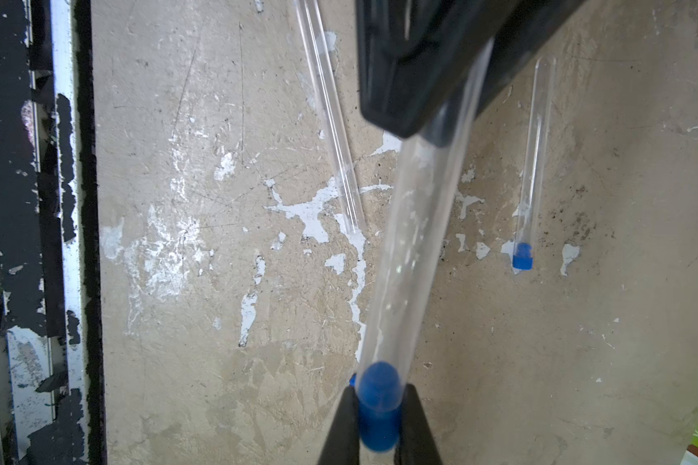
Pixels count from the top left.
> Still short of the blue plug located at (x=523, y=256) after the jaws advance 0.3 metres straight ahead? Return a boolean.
False
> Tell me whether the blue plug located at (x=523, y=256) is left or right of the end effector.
Right.
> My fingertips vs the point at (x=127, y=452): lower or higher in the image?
Higher.
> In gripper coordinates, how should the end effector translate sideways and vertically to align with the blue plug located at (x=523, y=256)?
0.129 metres to the right, 0.029 metres down.
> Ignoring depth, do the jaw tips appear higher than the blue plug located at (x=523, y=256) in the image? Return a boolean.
False.
